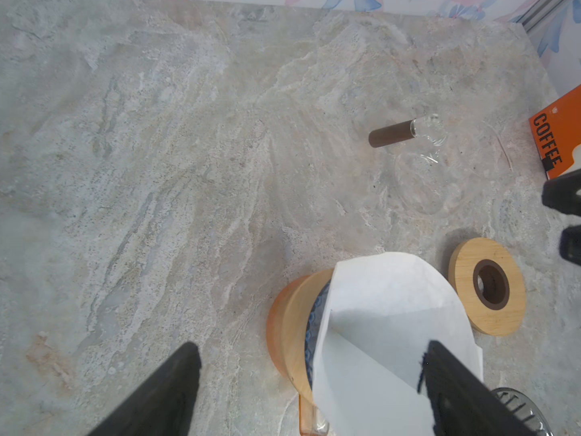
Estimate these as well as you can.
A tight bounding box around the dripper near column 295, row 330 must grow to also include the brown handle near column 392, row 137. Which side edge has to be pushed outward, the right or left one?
right

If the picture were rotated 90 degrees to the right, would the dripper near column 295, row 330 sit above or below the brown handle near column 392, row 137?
above

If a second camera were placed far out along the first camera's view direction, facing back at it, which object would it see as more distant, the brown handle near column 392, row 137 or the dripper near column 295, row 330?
the dripper

